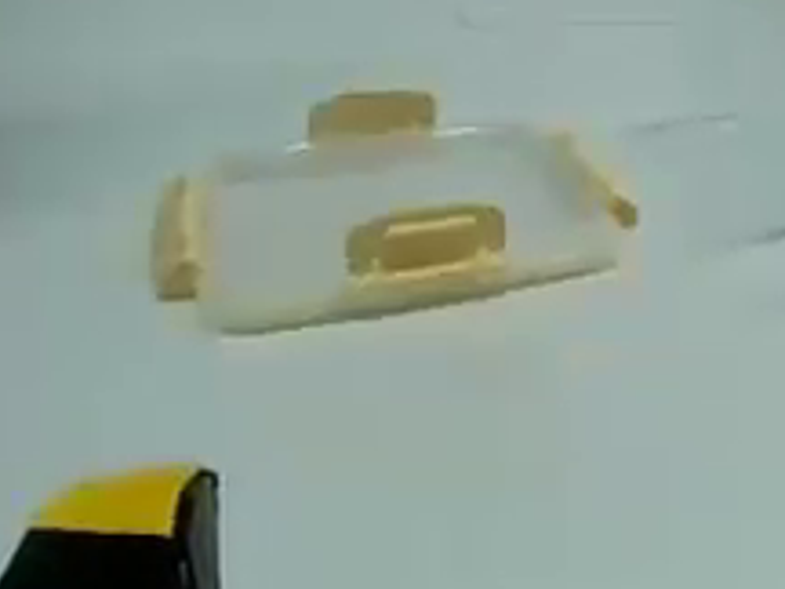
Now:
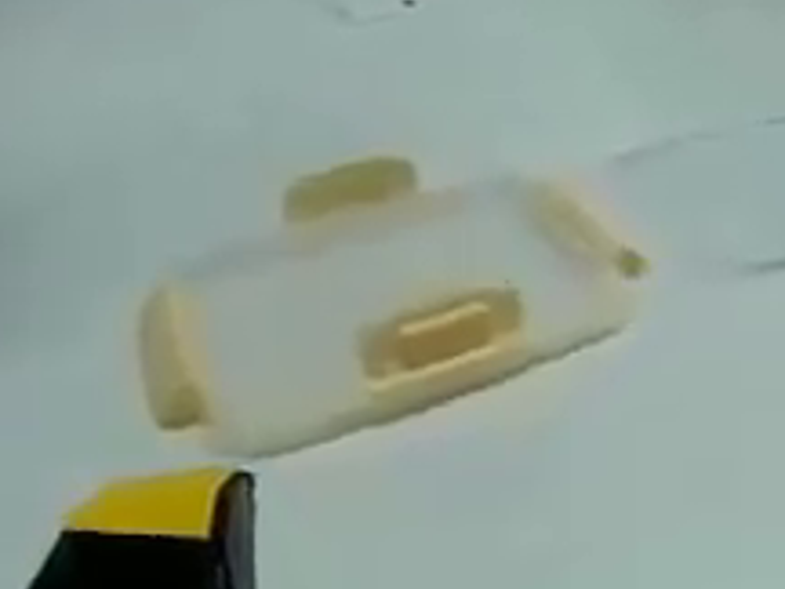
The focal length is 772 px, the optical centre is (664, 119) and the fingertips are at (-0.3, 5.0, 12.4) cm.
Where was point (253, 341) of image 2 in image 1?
[255, 233]
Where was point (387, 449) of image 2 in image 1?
[362, 339]
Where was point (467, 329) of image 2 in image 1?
[452, 239]
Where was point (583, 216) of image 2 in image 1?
[583, 164]
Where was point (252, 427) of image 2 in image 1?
[242, 306]
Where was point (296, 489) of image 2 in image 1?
[278, 368]
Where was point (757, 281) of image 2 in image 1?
[761, 249]
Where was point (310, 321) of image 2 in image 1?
[310, 223]
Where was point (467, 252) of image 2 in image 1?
[470, 184]
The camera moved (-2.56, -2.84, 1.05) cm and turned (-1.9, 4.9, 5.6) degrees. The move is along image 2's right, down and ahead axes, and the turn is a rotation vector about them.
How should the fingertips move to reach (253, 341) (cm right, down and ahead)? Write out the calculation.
Match in image 1: (255, 233)
Lens distortion: too large to triangulate
Depth by eye: about 25.2 cm
Right of the camera: about -15.4 cm
Down from the camera: about 8.3 cm
Offset = (right, down, depth) - fingertips = (-15.4, 8.3, 25.2) - (-0.3, 5.0, 12.4) = (-15.1, 3.3, 12.8) cm
Would the fingertips close on that exact spot? no
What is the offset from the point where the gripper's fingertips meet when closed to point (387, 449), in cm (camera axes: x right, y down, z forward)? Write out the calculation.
Match in image 1: (362, 339)
Lens distortion: too large to triangulate
Depth by eye: about 22.4 cm
Right of the camera: about -9.1 cm
Down from the camera: about 10.7 cm
Offset = (right, down, depth) - fingertips = (-9.1, 10.7, 22.4) - (-0.3, 5.0, 12.4) = (-8.8, 5.7, 10.0) cm
Would the fingertips close on that exact spot? no
